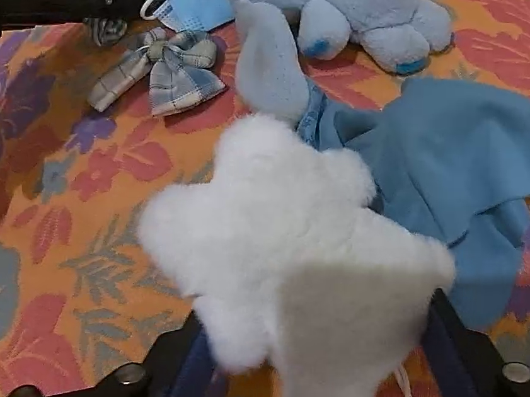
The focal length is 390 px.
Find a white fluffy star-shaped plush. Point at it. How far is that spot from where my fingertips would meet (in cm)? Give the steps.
Where the fingertips would meet: pixel (320, 303), depth ≈ 12.9 cm
White fluffy star-shaped plush: pixel (289, 248), depth ≈ 10.3 cm
Ahead = object depth − fingertip depth = 10.3 − 12.9 = -2.6 cm
Right of the fingertips ≈ -0.9 cm
Down from the fingertips ≈ -2.3 cm
Distance = √(ahead² + right² + down²) = √((-2.6)² + (-0.9)² + (-2.3)²) = 3.6 cm
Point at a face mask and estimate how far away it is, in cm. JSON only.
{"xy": [196, 4], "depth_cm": 20.6}
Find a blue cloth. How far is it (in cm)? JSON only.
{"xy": [460, 161], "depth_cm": 12.8}
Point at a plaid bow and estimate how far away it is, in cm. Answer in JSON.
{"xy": [163, 70], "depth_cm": 17.8}
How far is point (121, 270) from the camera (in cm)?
14.1
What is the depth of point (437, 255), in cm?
11.4
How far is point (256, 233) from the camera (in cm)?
10.4
